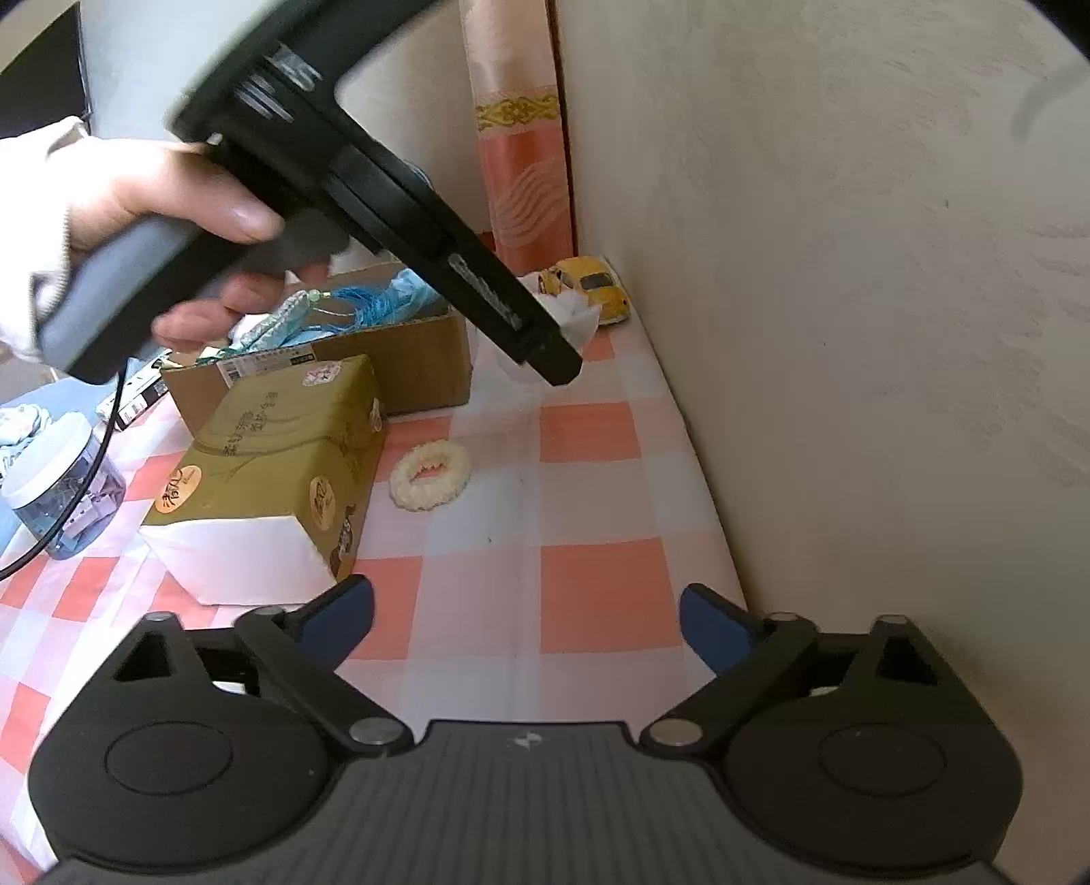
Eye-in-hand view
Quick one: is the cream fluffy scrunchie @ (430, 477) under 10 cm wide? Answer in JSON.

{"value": true}

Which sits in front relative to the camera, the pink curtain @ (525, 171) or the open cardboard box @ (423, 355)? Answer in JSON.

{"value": "open cardboard box"}

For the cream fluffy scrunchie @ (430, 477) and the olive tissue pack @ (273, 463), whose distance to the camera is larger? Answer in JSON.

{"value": "cream fluffy scrunchie"}

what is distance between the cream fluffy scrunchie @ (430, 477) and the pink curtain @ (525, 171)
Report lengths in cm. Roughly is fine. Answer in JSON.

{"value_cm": 71}

